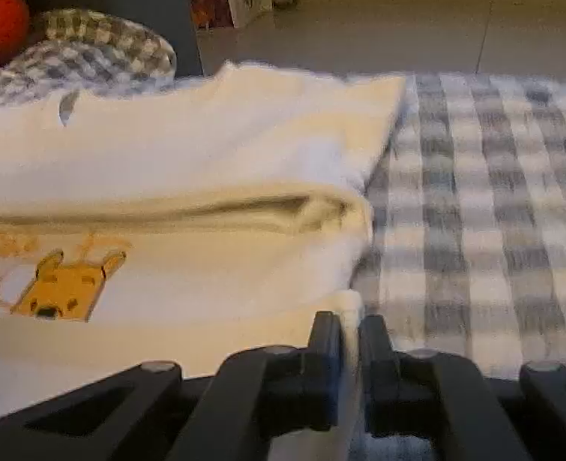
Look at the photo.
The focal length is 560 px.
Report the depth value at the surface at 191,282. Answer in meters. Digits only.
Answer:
0.233
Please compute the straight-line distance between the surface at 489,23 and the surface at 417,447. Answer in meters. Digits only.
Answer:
1.829
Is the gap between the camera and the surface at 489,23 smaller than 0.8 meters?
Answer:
No
